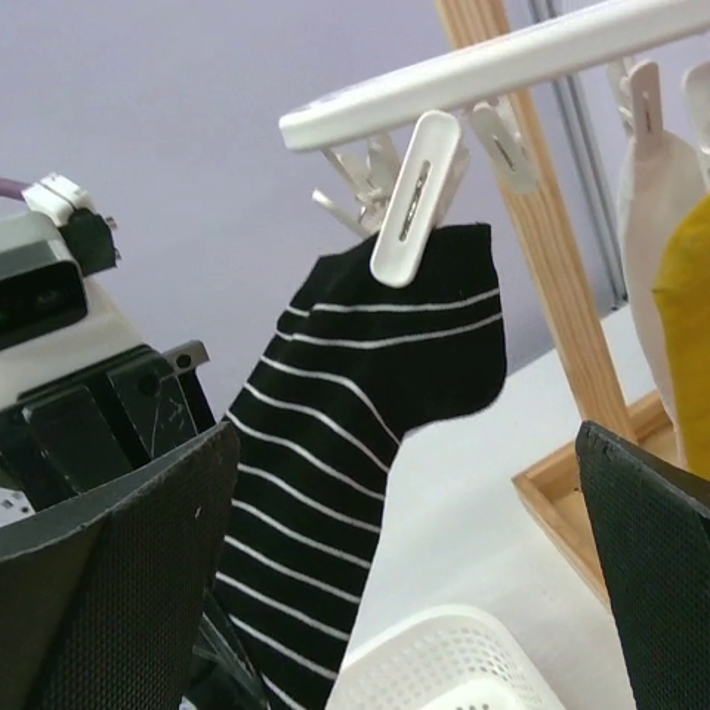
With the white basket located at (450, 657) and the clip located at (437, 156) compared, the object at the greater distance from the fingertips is the white basket.
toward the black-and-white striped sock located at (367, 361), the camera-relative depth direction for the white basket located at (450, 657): closer
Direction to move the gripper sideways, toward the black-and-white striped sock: left.
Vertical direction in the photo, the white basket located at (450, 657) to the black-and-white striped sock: up.
